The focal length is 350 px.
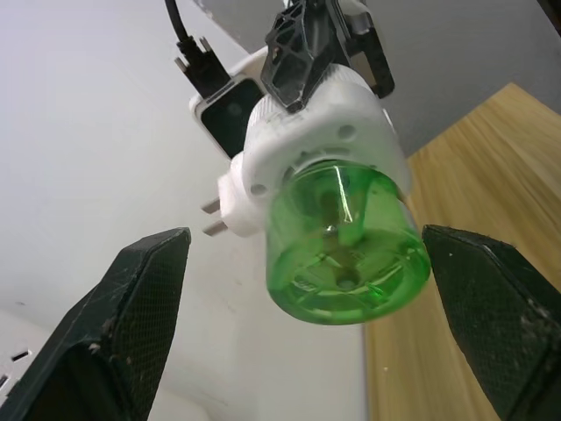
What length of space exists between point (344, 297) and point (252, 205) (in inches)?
2.06

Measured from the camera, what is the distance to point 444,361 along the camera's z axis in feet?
1.261

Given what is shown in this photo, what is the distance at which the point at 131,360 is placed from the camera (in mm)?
64

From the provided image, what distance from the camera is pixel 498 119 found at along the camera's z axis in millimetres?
541

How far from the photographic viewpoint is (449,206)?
516 mm

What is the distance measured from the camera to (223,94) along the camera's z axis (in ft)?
0.643

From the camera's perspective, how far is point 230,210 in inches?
5.99

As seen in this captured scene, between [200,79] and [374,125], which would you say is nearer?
[374,125]

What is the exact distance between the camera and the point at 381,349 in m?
0.465

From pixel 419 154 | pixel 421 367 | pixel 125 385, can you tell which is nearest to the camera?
pixel 125 385

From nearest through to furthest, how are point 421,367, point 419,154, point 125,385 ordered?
point 125,385 < point 421,367 < point 419,154

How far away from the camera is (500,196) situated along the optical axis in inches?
17.58

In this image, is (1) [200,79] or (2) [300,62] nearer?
(2) [300,62]

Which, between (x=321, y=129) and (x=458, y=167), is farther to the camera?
(x=458, y=167)

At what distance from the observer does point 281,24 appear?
126 mm

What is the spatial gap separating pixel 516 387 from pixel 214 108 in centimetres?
18.0

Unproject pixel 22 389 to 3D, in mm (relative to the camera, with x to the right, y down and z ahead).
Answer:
(-40, 29, 54)

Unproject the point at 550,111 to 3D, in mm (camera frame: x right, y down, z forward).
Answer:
(372, -131, 469)

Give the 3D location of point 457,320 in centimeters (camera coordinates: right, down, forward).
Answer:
(4.5, 2.8, 8.6)

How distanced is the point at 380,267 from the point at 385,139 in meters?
0.040

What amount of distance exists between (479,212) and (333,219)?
0.445 meters

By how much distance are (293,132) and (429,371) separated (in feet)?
1.288

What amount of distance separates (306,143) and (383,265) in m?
0.043
